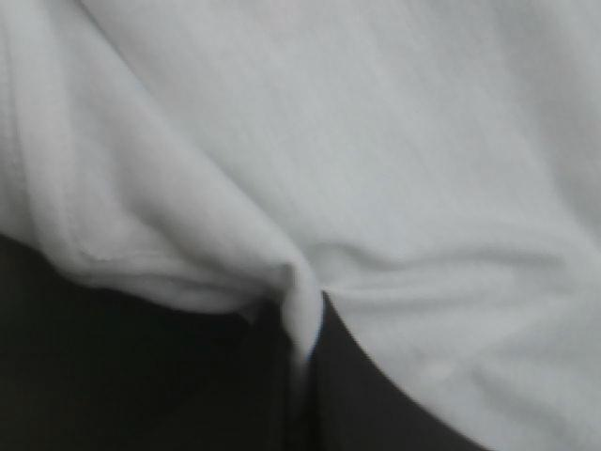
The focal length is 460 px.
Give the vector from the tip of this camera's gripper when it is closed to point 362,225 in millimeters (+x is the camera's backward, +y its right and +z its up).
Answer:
(-2, 16, 26)

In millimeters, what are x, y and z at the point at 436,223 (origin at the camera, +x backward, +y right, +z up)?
(-130, 39, -6)

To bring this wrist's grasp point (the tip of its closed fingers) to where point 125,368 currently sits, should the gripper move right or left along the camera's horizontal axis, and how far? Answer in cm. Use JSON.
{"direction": "left", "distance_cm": 4.3}

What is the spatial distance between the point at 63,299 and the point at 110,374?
2.2 cm

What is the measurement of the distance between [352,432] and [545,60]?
118 mm

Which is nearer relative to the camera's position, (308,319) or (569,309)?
(308,319)

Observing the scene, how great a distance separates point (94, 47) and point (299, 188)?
56mm

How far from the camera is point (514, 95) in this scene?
13.5cm

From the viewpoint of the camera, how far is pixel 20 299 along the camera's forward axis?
0.11 meters

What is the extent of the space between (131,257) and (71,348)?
27mm

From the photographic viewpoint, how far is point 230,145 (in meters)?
0.11

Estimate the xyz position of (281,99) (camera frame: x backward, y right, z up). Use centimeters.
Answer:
(-11.5, -0.4, 2.6)

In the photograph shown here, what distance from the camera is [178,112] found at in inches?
4.28

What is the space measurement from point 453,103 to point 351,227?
0.05 metres

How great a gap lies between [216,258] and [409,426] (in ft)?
0.19

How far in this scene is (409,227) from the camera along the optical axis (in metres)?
0.13

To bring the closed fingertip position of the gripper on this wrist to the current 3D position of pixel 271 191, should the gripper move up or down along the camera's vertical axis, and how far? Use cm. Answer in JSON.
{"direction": "up", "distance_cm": 3.4}

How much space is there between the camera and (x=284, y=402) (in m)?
0.07

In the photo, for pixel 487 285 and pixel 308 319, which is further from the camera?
pixel 487 285

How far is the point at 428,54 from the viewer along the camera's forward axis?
12.7 centimetres

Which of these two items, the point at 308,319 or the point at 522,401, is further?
the point at 522,401

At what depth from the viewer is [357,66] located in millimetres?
122

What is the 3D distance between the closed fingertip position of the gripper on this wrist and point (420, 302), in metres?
0.04

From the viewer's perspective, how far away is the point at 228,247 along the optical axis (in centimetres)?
10.6

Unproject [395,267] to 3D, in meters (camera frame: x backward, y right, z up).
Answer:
(-0.127, 0.027, -0.018)
